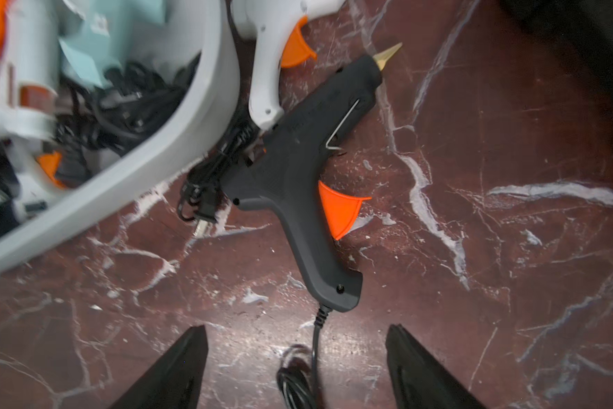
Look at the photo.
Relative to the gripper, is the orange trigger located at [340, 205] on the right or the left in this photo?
Right.
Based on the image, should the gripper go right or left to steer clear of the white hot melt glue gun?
Right.
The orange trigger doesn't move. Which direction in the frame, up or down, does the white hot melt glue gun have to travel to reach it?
Down.
